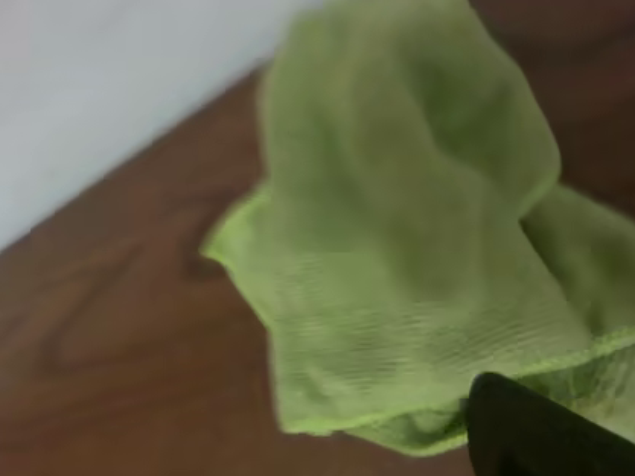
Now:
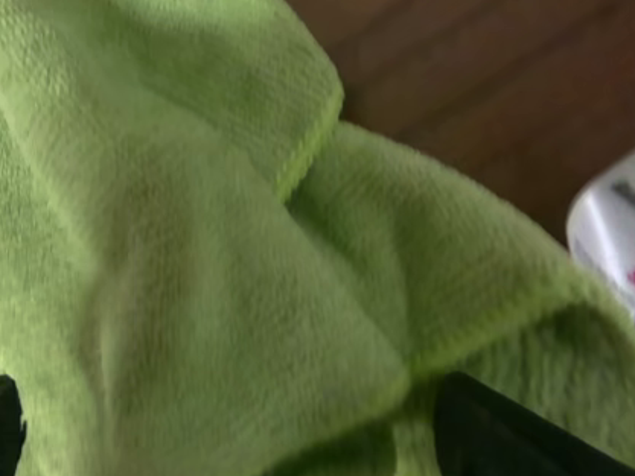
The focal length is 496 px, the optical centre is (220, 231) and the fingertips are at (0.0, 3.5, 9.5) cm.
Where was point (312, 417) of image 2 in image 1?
[530, 356]
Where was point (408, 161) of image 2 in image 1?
[607, 215]
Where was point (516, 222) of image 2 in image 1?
out of view
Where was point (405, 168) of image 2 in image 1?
[604, 219]
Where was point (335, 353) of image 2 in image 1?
[549, 323]
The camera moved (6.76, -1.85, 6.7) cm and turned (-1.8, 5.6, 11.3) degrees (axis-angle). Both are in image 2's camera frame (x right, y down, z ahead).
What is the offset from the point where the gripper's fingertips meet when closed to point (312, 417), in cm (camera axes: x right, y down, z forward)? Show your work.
Match in image 1: (530, 356)
Lens distortion: small
Corrected for the turn = (530, 356) rotated by (1.8, -5.6, -11.3) degrees = (481, 279)
Parallax in x = 481 − 312 = 169 px
Pixels from centre = 481 − 220 = 261 px
Depth = (focal length × move right − pixels from centre × move ahead) / parallax = (496 × 6.76 − 261 × 6.7) / 169 = (3352.96 − 1748.7) / 169 = 1604.26 / 169 = 9.5 cm
Right of the camera = (x − centre x) × depth / focal length = (312 − 220) × 9.5 / 496 = 1.8 cm
Down from the camera = (y − centre y) × depth / focal length = (417 − 231) × 9.5 / 496 = 3.6 cm
Offset = (right, down, depth) − fingertips = (1.8, 3.6, 9.5) − (0.0, 3.5, 9.5) = (1.8, 0.1, 0.0) cm
Would closing now pinch that exact spot? yes
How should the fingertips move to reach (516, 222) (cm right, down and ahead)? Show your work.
Match in image 1: out of view, so can't triangulate
Depth by eye ≈ 8.8 cm
Right of the camera = (x − centre x) × depth / focal length = (516 − 220) × 8.8 / 496 = 5.3 cm
Down from the camera = (y − centre y) × depth / focal length = (222 − 231) × 8.8 / 496 = -0.2 cm
Offset = (right, down, depth) − fingertips = (5.3, -0.2, 8.8) − (0.0, 3.5, 9.5) = (5.3, -3.7, -0.7) cm
Would closing now pinch that exact spot? no
